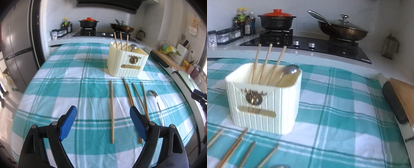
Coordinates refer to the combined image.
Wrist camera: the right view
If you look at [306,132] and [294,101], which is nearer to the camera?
[294,101]

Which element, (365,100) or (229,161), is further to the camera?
(365,100)

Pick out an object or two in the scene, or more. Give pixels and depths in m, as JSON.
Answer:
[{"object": "lidded dark wok", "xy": [343, 30], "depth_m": 0.872}, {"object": "orange lid", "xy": [277, 13], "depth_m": 0.973}]

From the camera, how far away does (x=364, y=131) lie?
40.9 centimetres

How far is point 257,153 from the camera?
11.88 inches

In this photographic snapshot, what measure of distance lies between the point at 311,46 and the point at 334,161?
693 mm

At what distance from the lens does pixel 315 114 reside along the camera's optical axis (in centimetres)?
45.1

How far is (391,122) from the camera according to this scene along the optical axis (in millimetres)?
472

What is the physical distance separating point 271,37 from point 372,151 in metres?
0.900

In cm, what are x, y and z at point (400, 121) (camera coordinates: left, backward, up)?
(-26.9, -41.7, -9.2)

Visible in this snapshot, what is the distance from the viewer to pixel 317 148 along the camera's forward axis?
337mm

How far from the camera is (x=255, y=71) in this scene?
42.1 centimetres

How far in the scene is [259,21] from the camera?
1.287m

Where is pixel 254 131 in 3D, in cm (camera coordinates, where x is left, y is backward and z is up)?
(13.5, -36.0, -11.0)

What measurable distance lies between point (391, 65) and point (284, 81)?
792 mm

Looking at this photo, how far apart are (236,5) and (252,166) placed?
1.299 meters

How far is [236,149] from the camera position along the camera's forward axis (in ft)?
0.991

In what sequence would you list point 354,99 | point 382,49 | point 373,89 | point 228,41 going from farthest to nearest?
1. point 382,49
2. point 228,41
3. point 373,89
4. point 354,99
